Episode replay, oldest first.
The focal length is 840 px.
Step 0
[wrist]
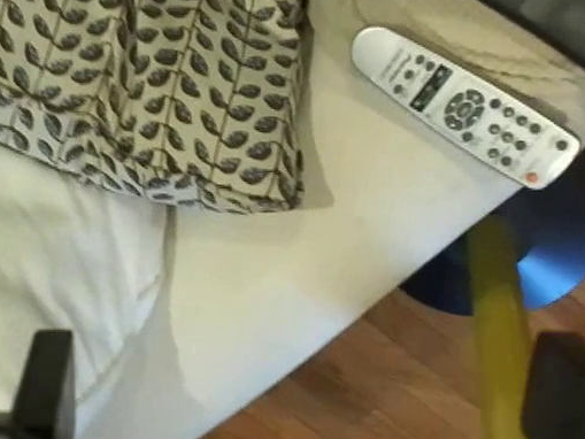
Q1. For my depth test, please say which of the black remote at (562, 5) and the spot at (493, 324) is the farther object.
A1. The spot at (493, 324)

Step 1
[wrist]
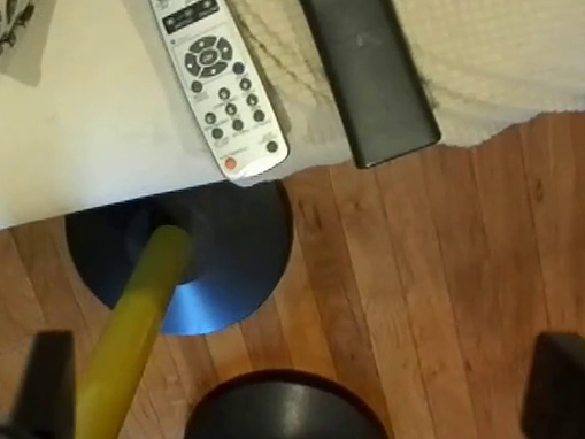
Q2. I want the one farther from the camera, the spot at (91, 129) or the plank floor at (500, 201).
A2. The plank floor at (500, 201)

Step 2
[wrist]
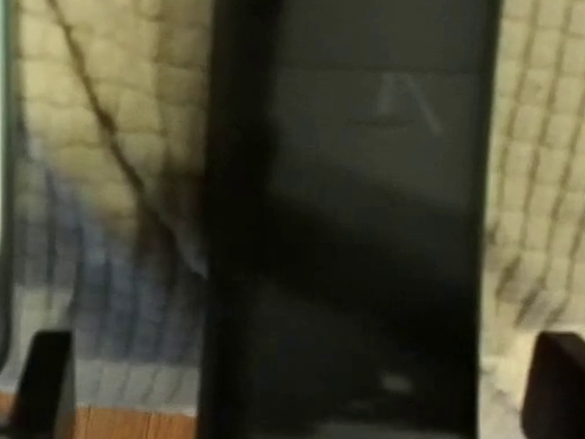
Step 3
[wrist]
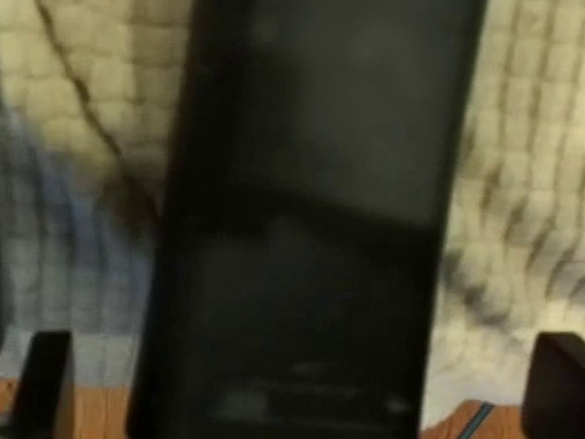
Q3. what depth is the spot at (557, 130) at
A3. 7.1 inches

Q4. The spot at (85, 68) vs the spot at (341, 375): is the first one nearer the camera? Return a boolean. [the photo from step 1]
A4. True

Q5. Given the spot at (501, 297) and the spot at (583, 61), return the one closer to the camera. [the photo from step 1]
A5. The spot at (583, 61)

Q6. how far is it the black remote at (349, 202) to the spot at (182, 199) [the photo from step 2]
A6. 1.3 inches

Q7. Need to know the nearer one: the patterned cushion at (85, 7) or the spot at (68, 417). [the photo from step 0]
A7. The spot at (68, 417)

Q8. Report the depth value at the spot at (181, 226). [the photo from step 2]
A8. 6.6 inches

